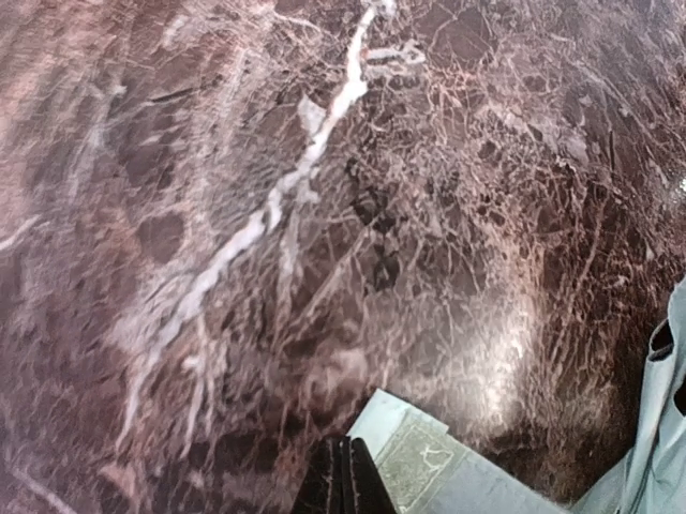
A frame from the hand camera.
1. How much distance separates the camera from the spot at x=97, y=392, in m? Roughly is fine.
0.10 metres.
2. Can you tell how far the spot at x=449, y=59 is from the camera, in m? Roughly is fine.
0.11 metres.
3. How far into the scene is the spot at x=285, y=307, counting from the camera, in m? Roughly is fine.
0.10 metres.
